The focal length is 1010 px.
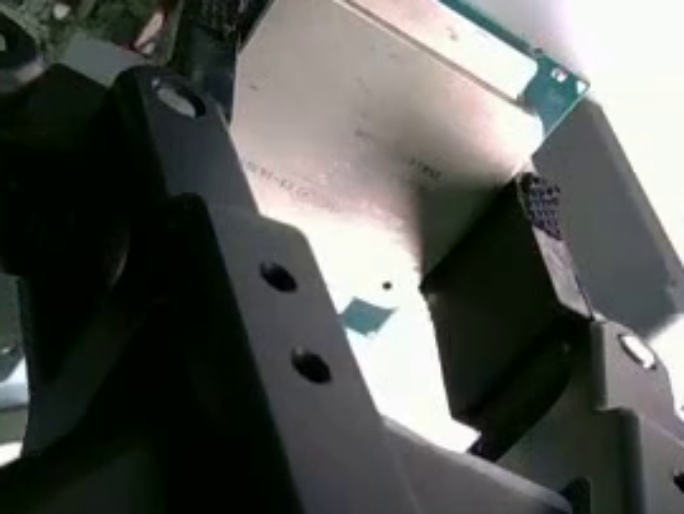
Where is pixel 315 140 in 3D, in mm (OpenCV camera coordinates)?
(-4, -17, 156)

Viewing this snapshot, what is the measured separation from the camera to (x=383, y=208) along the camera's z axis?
16.2 cm

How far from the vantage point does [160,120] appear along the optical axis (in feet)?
0.359

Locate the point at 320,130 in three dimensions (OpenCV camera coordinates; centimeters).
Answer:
(-0.3, -1.9, 15.5)

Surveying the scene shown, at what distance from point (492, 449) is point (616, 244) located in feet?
0.632

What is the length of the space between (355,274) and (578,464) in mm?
64

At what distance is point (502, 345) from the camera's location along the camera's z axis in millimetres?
147

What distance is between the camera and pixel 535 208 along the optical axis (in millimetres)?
159

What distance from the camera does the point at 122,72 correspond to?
0.119 m

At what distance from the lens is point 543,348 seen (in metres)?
0.141

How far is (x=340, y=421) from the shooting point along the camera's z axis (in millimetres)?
80

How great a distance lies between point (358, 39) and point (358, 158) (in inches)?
0.71

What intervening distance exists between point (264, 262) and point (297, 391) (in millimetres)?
16

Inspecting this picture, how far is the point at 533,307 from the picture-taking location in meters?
0.145

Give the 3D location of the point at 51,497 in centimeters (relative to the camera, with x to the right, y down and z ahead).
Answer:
(-2.1, 1.7, 7.1)

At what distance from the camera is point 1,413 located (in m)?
0.267
